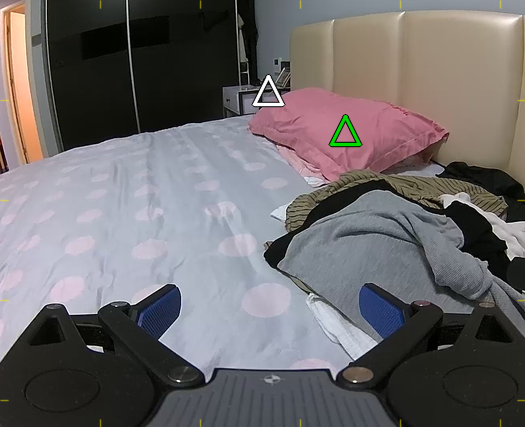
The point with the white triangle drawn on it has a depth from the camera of 1.810 m.
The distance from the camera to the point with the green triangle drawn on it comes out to 0.815 m.
